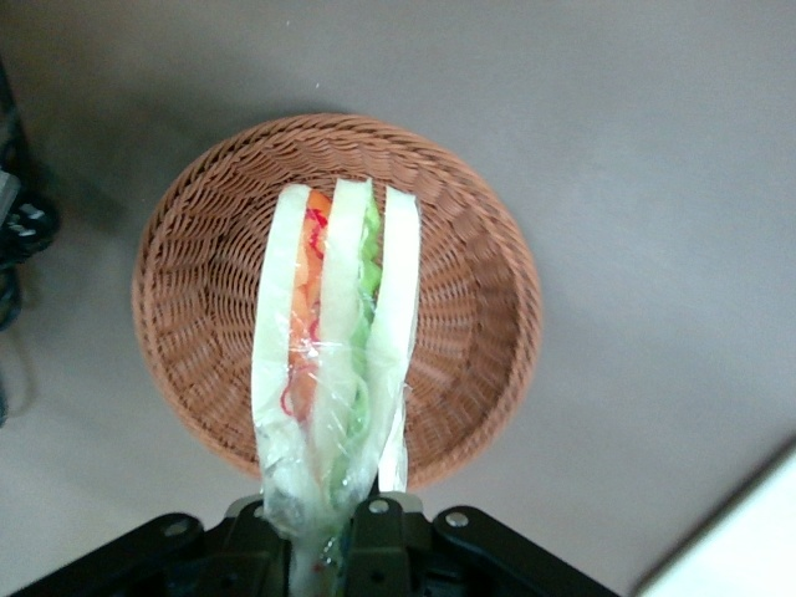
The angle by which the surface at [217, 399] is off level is 55°.
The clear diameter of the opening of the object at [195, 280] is 26.7 cm.
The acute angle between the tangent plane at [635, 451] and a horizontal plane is 0°.
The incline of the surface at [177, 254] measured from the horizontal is 61°.
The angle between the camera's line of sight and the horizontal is 72°.
